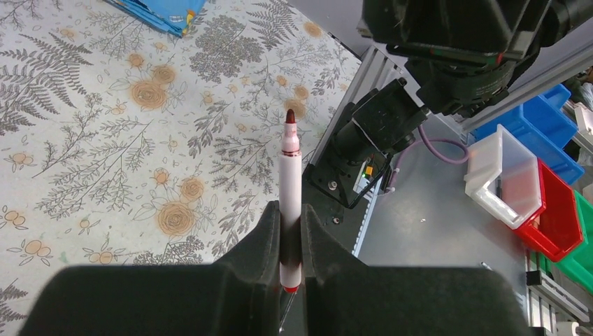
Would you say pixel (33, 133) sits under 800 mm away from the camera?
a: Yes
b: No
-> a: Yes
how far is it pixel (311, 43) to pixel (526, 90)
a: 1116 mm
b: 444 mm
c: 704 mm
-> b: 444 mm
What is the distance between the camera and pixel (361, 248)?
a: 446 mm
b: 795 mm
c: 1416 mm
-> a: 446 mm
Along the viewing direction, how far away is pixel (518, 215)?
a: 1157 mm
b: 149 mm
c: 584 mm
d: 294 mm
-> c: 584 mm
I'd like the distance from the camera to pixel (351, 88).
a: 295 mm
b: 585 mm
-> b: 585 mm
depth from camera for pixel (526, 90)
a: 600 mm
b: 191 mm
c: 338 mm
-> a: 600 mm
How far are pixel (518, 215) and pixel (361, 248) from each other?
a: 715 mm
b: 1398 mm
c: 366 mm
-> c: 366 mm
